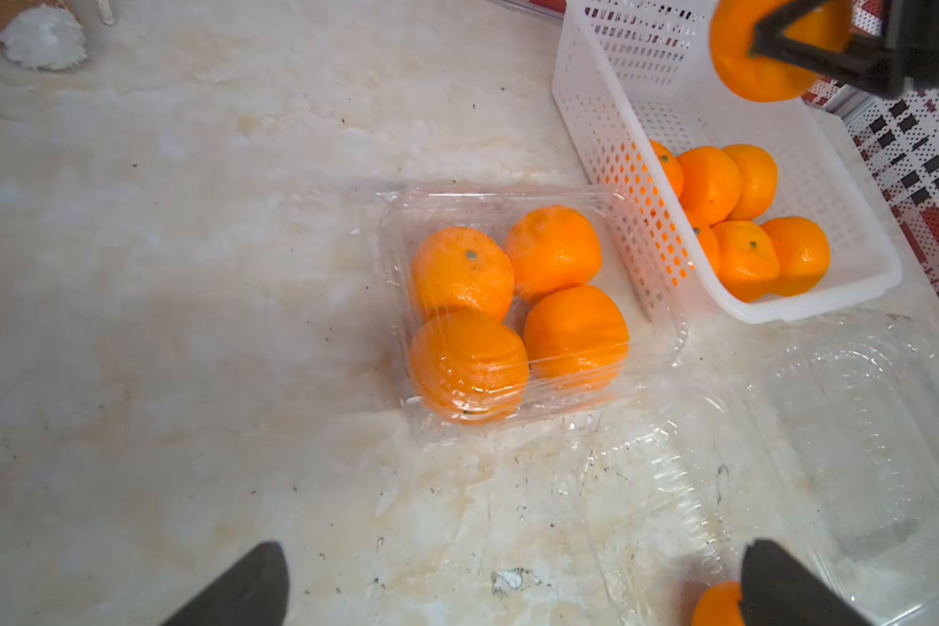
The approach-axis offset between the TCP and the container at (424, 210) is 30.9 centimetres.
